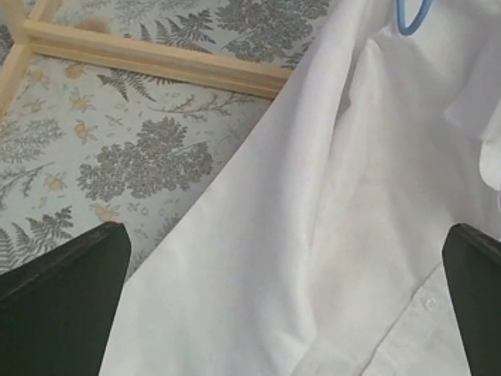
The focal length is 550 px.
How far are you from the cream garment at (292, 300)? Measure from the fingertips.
24.5 centimetres
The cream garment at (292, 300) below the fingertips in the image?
yes
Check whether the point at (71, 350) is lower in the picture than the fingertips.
yes
